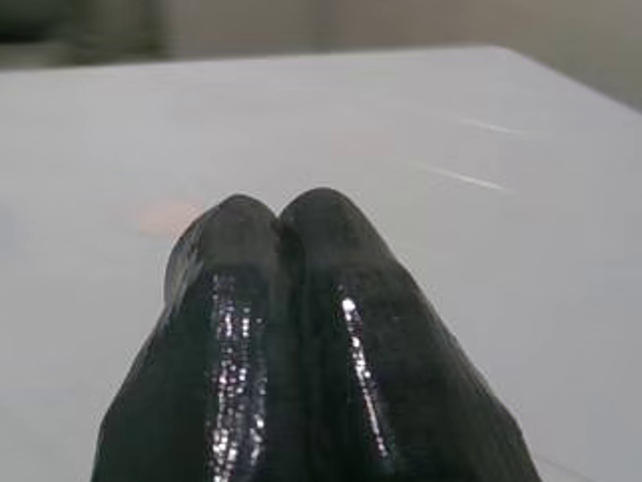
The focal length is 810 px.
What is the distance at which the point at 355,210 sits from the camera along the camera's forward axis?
96 mm

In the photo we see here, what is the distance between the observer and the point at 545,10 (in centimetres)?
90.8

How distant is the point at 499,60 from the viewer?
0.796m

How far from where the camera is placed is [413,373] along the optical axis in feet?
0.218

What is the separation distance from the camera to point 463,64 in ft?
2.588

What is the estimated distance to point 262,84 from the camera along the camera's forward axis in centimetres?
80.3

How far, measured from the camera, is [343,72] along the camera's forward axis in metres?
0.799

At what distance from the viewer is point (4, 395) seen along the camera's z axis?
0.894 ft

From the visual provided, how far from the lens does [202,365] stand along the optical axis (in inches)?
2.51
